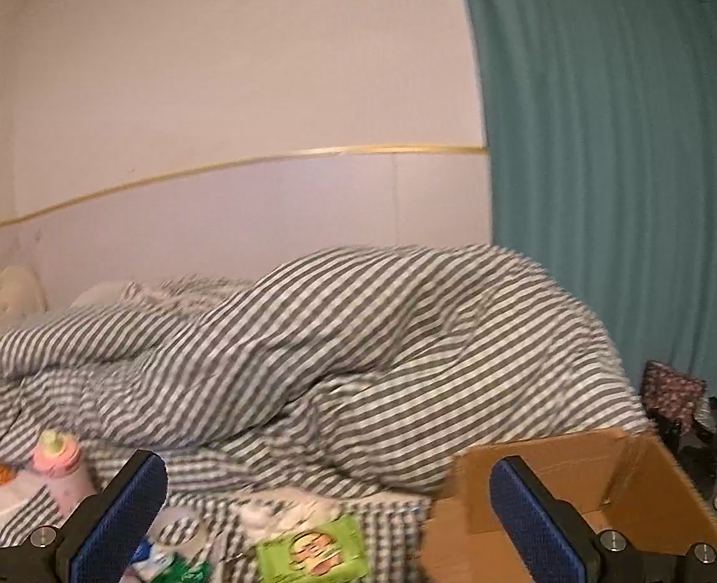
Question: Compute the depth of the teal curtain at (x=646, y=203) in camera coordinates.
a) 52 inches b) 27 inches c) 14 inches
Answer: a

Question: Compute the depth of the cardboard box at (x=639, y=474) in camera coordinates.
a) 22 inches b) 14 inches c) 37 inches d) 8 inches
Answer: b

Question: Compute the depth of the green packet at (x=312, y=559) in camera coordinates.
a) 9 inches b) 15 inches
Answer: b

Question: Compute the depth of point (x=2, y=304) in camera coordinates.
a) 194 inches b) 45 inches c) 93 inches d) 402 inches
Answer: b

